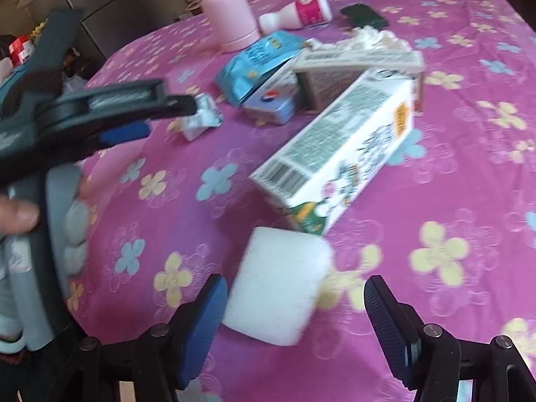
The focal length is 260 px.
> Quick check: width of the white block at (278, 285), in centimeters? Just the number.
4.2
> what depth is the white block at (278, 285) at
(in centimeters) Just the number.
12.2
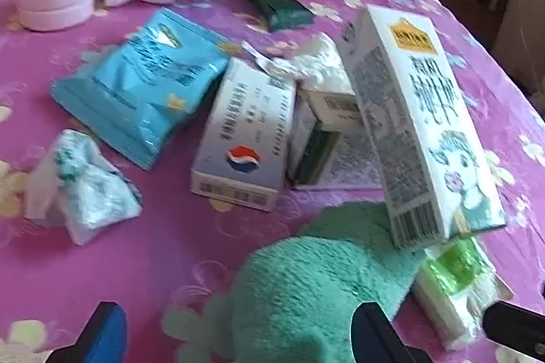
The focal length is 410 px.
> Quick check: width of the white box at (247, 140), in centimeters? Just the number.
4.8
> what depth is the blue snack bag at (144, 79) at
(in centimeters) Just the number.
23.1
